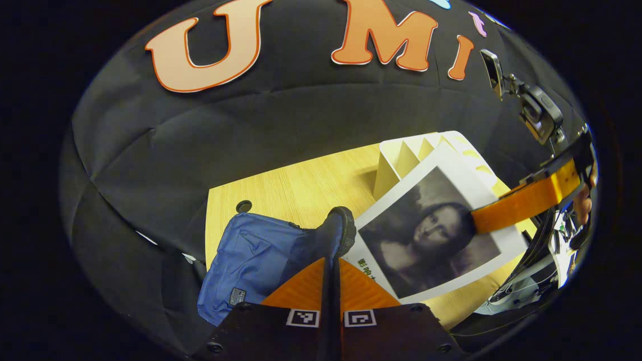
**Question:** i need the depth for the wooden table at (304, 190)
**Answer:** About 599 mm.

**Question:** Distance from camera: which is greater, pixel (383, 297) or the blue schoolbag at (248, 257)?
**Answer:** That would be the blue schoolbag at (248, 257).

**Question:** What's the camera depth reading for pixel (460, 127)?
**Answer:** It's 683 mm away.

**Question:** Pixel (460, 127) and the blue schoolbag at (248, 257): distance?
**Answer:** It's about 1059 mm.

